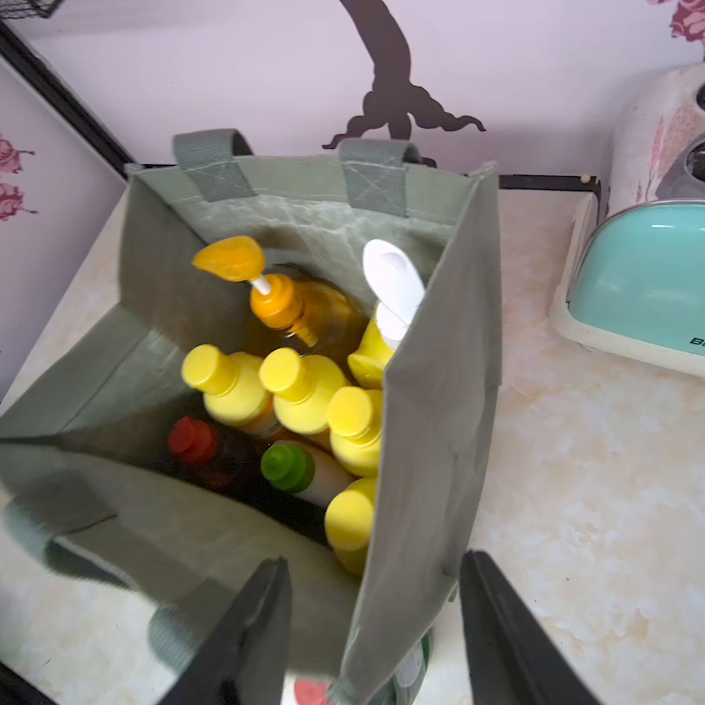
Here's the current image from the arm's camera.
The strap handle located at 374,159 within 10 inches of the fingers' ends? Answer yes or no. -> yes
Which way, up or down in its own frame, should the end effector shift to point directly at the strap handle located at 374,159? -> up
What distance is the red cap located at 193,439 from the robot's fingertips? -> 24.9 centimeters
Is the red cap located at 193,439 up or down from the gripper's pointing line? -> down
